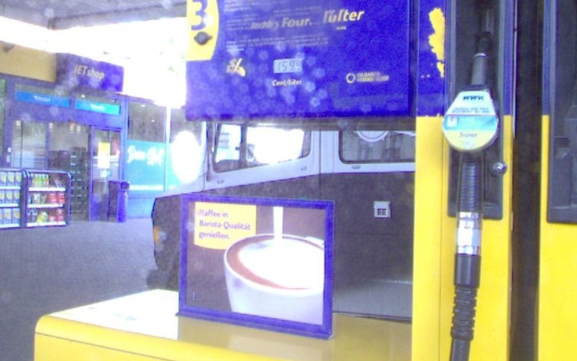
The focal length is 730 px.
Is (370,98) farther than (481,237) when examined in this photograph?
No

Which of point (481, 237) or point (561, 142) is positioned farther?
point (481, 237)

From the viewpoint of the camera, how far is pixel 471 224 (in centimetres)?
528

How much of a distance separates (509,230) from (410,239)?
67 centimetres

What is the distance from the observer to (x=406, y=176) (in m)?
1.46

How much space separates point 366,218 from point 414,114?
4.31 meters

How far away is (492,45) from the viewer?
1200 mm

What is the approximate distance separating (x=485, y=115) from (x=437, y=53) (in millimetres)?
129

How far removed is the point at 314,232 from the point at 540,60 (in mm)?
4595

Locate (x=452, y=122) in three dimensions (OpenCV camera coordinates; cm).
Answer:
(28, -10, 131)

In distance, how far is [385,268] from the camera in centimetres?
552

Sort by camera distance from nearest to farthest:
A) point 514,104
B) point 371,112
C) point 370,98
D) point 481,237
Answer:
point 514,104, point 370,98, point 371,112, point 481,237

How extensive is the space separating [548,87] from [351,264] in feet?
14.0

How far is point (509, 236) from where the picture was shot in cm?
518

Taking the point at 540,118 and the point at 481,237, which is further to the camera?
the point at 481,237

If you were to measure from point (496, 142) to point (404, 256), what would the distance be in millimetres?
4296

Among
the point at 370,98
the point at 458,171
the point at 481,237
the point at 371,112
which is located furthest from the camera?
the point at 481,237

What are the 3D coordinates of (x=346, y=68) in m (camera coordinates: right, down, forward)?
(0.10, -0.19, 1.29)

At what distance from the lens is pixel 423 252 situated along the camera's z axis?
5.38 m

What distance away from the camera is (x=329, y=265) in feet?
18.9

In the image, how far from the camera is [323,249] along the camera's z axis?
5766 millimetres

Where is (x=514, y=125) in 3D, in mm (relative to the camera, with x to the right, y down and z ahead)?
(321, -77, 1105)

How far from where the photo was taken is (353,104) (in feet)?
4.19
